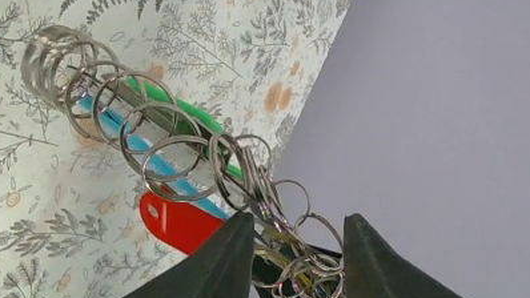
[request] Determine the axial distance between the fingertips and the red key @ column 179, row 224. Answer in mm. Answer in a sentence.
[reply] In the gripper's forward direction, the gap from the tips to the red key @ column 179, row 224 measures 24 mm.
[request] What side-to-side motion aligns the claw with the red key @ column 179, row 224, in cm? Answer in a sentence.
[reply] The off-center distance of the red key @ column 179, row 224 from the gripper centerline is 4.4 cm left.
